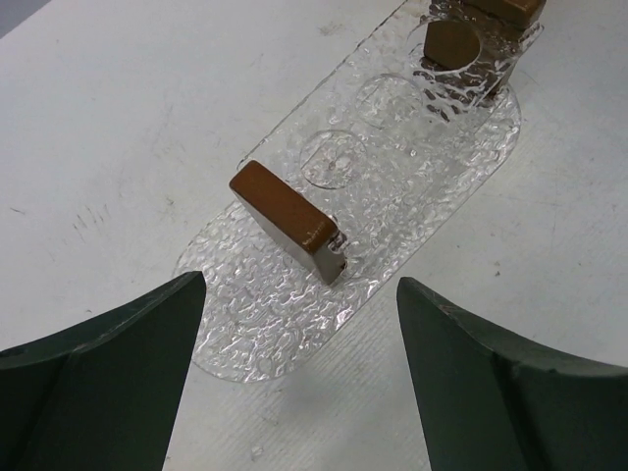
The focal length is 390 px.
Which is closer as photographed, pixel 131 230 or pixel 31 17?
pixel 131 230

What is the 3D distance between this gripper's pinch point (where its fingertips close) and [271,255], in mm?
116

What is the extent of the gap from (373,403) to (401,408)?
0.016m

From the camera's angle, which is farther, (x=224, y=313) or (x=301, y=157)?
(x=224, y=313)

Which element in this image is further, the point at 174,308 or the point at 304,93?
the point at 304,93

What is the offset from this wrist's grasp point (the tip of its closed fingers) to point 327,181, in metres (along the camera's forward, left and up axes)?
(0.050, -0.013, 0.047)

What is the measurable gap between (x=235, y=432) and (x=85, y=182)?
22.5 centimetres

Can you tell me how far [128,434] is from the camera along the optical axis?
91 millimetres

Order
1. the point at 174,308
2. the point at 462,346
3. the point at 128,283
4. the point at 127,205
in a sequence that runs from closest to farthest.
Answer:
the point at 462,346 → the point at 174,308 → the point at 128,283 → the point at 127,205

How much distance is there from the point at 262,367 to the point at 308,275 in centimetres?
6.5

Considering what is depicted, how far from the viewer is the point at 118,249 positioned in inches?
11.14

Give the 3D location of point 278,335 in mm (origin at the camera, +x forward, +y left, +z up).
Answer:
(244, 21, -60)

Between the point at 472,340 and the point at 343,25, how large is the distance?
31.1cm

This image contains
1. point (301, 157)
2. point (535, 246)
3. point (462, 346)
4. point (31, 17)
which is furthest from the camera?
point (31, 17)

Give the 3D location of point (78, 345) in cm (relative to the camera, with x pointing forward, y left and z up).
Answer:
(7.9, 4.8, -2.2)

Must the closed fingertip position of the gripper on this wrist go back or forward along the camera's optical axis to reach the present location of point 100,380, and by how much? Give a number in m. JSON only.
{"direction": "back", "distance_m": 0.070}

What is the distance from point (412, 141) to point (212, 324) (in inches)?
6.59

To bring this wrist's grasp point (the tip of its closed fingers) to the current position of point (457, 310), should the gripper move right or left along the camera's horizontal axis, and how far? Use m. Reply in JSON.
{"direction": "right", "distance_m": 0.044}

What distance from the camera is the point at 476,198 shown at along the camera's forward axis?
255 mm

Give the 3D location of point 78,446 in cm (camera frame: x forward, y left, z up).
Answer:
(7.3, 4.5, -4.0)

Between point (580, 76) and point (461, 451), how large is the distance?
11.63 inches

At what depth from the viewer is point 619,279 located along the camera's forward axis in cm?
22.6

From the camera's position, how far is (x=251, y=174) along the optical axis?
0.192 metres

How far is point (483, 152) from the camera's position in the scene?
26.3 centimetres

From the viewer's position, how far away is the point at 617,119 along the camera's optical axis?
25.8 centimetres

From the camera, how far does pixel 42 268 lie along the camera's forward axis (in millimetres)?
288

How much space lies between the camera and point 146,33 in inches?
13.88
